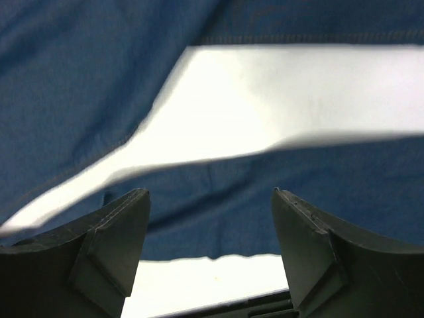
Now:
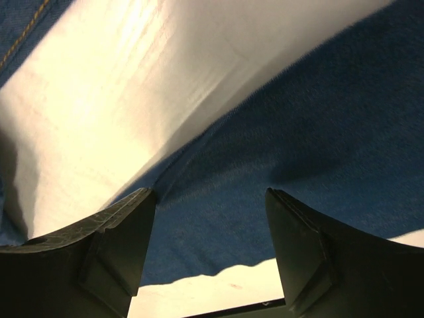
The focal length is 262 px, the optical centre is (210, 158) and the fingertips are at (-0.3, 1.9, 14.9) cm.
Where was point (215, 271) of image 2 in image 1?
[218, 255]
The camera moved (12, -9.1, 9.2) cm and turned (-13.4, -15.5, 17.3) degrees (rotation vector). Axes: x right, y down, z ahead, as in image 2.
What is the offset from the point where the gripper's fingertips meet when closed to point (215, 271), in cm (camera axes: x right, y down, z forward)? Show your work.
Same point in image 1: (218, 255)
Lens distortion: small
Without the rotation = (218, 255) rotated by (13.4, 15.5, -17.3) degrees = (308, 176)
Disparity in y = 176 − 271 = -95 px
Pixels from centre = 176 − 158 = 18 px
Depth = (focal length × move down − pixels from centre × move ahead) / disparity = (262 × (-9.1) − 18 × 9.2) / (-95) = (-2384.2 − 165.6) / (-95) = -2549.8 / (-95) = 26.8 cm
Right of the camera = (x − centre x) × depth / focal length = (215 − 210) × 26.8 / 262 = 0.5 cm
Down from the camera = (y − centre y) × depth / focal length = (271 − 158) × 26.8 / 262 = 11.6 cm
From the fingertips = (right, down, depth) − fingertips = (0.5, 11.6, 26.8) − (-0.3, 1.9, 14.9) = (0.8, 9.7, 11.9) cm
Would the fingertips close on that exact spot? no
